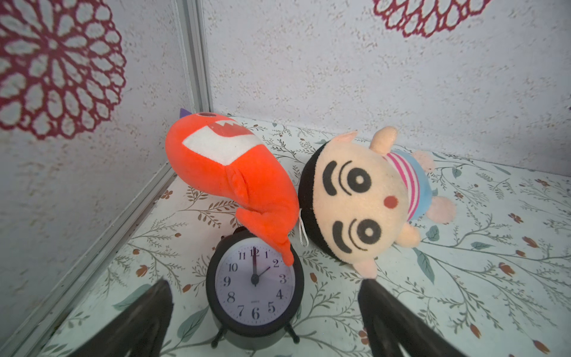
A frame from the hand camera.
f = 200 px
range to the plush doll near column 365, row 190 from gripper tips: 115 mm
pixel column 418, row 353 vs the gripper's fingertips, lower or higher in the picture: lower
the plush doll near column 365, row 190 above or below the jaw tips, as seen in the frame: above
